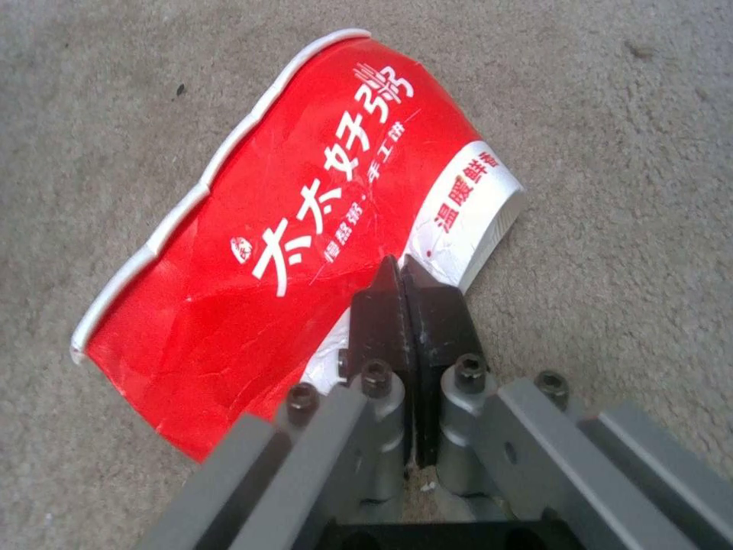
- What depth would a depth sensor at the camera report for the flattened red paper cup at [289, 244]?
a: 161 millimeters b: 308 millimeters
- a: 161 millimeters
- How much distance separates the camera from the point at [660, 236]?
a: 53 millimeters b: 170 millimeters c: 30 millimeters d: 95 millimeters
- b: 170 millimeters
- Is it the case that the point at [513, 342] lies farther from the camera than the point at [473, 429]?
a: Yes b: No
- a: Yes
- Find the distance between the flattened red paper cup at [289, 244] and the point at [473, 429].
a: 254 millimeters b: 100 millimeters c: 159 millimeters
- b: 100 millimeters
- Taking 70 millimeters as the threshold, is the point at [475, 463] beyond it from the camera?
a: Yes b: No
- a: Yes
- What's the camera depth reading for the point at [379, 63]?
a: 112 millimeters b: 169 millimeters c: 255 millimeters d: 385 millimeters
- b: 169 millimeters
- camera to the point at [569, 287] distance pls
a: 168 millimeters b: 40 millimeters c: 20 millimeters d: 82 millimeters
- a: 168 millimeters
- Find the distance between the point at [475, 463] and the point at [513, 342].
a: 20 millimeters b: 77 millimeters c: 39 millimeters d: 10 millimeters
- b: 77 millimeters
